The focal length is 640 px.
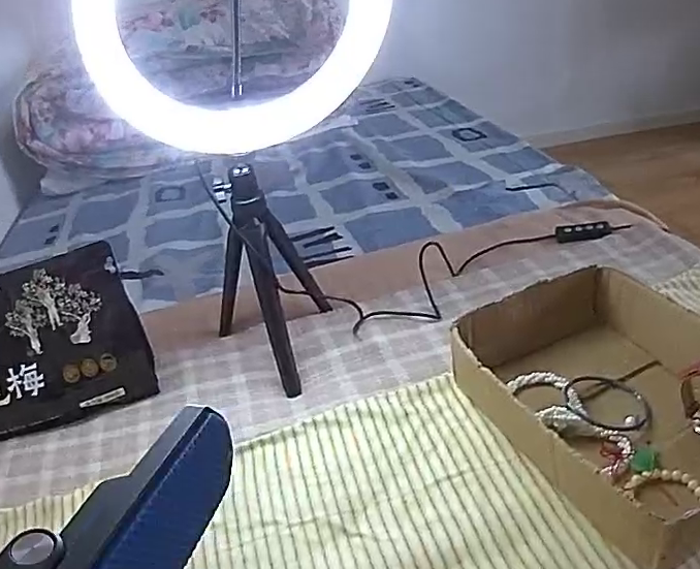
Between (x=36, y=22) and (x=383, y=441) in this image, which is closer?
(x=383, y=441)

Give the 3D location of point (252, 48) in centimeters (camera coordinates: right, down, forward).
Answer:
(-20.4, -45.0, 117.3)

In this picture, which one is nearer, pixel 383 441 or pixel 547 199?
pixel 383 441

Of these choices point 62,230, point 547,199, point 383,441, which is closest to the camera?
point 383,441

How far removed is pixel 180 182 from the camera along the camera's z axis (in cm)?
118.4

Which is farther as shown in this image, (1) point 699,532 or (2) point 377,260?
(2) point 377,260

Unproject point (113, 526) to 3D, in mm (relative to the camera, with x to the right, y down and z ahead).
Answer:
(-38, 37, 88)

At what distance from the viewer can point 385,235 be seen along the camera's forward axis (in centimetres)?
85.0

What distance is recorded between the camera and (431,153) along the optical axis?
3.760ft

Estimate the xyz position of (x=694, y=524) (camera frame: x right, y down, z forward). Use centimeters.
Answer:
(19.2, 14.6, 31.3)

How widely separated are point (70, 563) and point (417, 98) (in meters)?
1.53

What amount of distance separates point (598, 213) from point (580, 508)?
50.7cm

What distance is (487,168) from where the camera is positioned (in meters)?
1.04

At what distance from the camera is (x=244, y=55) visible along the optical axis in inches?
46.63

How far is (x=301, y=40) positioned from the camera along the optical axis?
117.4cm

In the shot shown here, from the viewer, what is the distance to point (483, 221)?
842 mm

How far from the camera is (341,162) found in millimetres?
1152

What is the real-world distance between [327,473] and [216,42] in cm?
93.5

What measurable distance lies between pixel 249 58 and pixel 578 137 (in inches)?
49.55

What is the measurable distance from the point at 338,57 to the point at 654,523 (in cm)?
41.3

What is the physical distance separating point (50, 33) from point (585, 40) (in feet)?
5.32

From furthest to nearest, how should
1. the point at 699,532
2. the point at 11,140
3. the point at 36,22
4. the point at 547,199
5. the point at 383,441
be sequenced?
the point at 36,22
the point at 11,140
the point at 547,199
the point at 383,441
the point at 699,532

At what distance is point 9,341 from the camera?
53.4 centimetres
